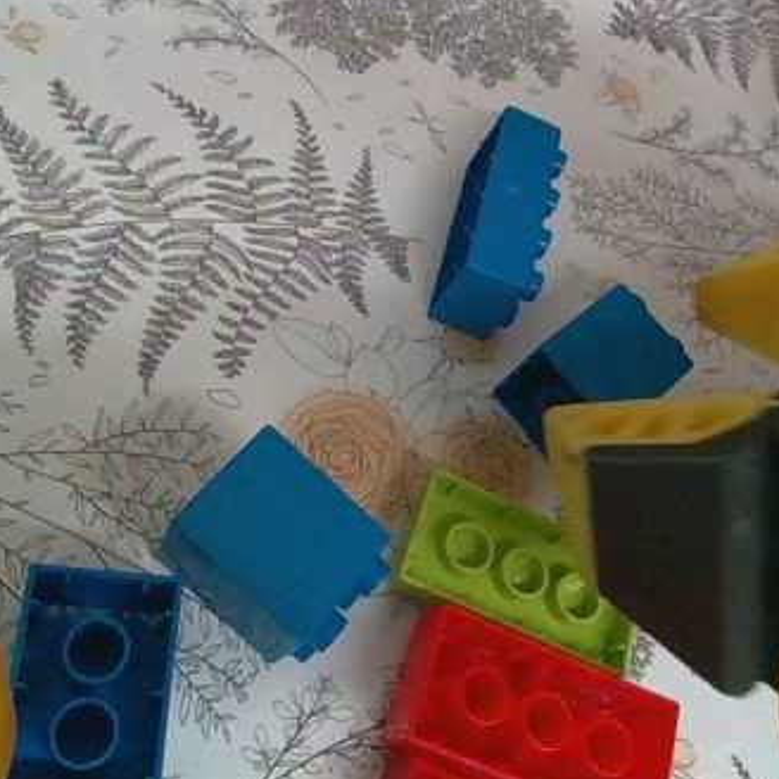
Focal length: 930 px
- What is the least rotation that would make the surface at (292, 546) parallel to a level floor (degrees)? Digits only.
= 1
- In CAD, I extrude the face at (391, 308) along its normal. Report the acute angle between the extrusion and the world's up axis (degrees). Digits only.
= 0
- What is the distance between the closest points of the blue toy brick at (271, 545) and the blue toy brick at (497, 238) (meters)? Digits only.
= 0.074
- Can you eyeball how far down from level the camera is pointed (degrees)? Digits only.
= 59
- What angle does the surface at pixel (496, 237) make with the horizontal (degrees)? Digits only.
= 1
